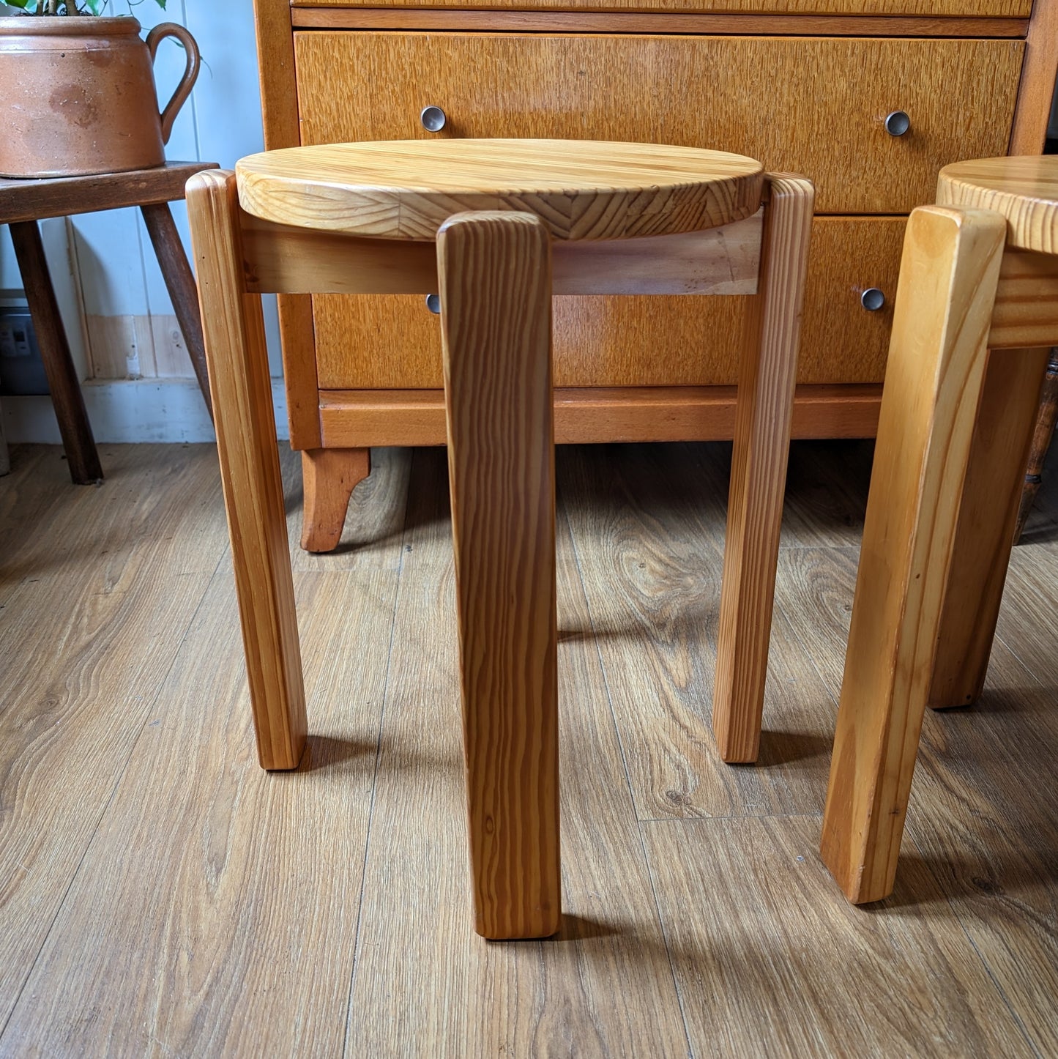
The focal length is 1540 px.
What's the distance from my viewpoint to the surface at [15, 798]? 114.3 centimetres
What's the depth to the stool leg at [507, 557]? 93.6 centimetres
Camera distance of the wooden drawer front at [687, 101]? 132.2 centimetres
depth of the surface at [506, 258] 88.8 centimetres
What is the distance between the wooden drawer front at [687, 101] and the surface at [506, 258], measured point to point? 50.6 centimetres
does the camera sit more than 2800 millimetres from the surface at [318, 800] no
